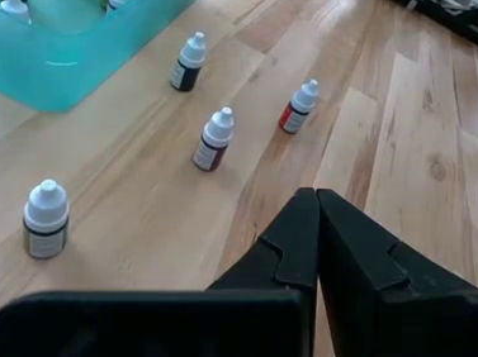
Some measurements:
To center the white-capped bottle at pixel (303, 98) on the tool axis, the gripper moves 0.5 cm right and 2.4 cm down.
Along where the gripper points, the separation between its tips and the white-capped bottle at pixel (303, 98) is 22.0 cm.
